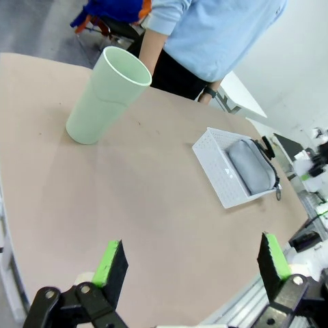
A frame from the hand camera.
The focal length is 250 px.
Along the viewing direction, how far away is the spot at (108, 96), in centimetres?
About 34.9 centimetres.

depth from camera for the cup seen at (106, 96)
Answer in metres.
About 0.347 metres.

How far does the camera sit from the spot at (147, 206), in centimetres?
About 44.2 centimetres.

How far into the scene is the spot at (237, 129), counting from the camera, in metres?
About 1.001 metres.

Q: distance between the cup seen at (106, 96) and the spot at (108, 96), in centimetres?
About 0.3 centimetres.

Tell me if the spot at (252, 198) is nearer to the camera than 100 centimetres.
Yes.

